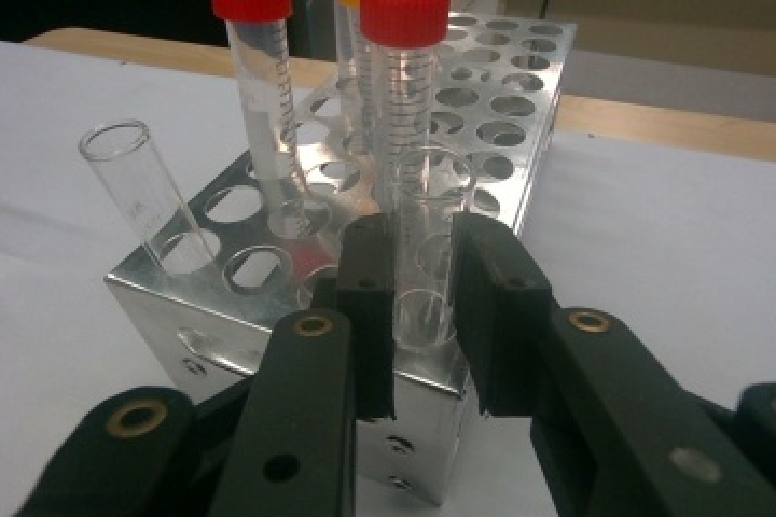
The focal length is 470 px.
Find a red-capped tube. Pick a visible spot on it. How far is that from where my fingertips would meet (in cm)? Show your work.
Where the fingertips would meet: at (426, 285), depth ~ 11.2 cm
Red-capped tube: at (404, 24), depth ~ 10.4 cm
Ahead = object depth - fingertip depth = 10.4 - 11.2 = -0.8 cm
Right of the fingertips ~ -0.6 cm
Down from the fingertips ~ -5.9 cm
Total distance = sqrt(ahead**2 + right**2 + down**2) = sqrt((-0.8)**2 + (-0.6)**2 + (-5.9)**2) = 6.0 cm
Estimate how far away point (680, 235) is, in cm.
24.6
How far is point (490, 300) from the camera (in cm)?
7.8
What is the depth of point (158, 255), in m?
0.126
